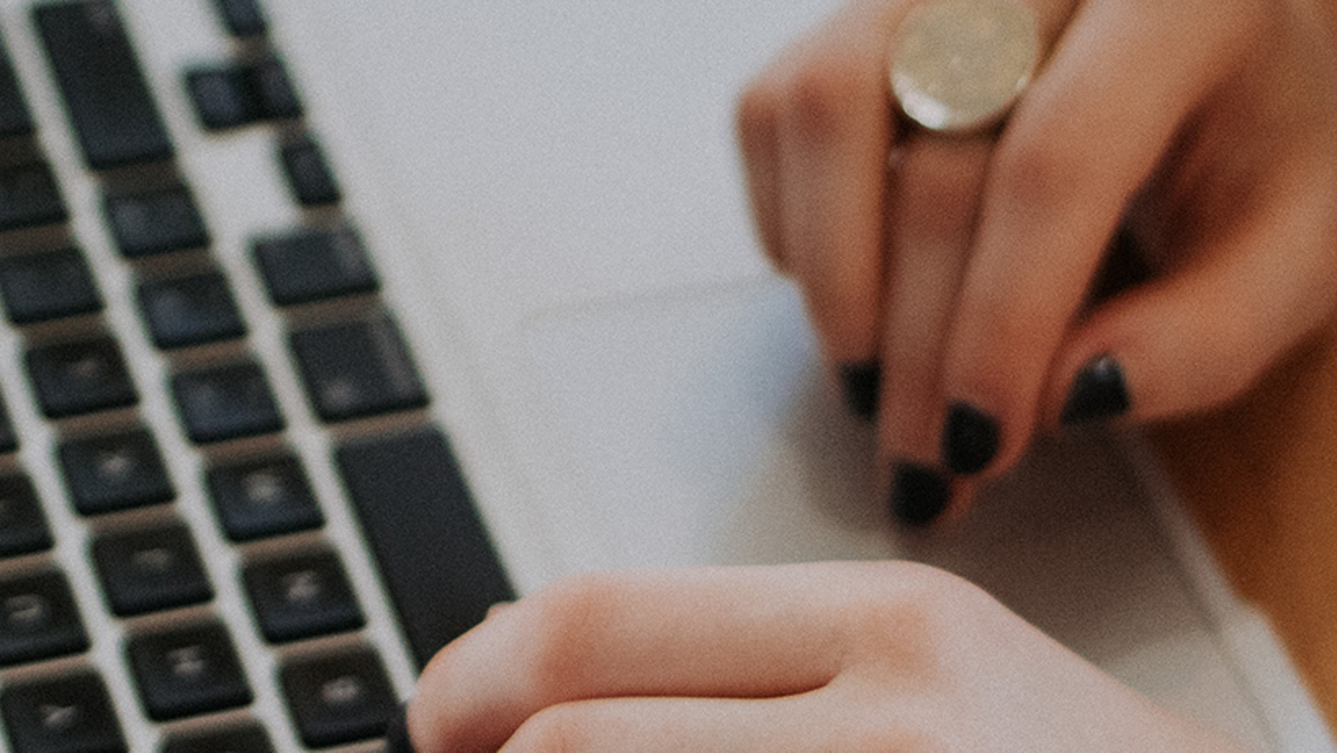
Using depth, how far is the spot at x=989, y=508 from the spacebar key at x=421, y=534? No need to be exact.
91 mm
What is the distance between the camera and the spacebar key at x=421, y=534? No need to be exact.
378 mm
Could you estimate how far the spot at x=179, y=220 is from the camera? No need to be exact.
405 mm
What's the camera's distance to the spot at x=202, y=326? No need to be exact.
394 mm
Camera-to-spot at x=989, y=508 range? No need to be exact.
419 mm
Let me know the depth of the spot at x=1229, y=211. No need to be exact.
438 mm
The spot at x=1229, y=211 is how far from the spot at x=202, y=326? No need to be exact.
163 mm
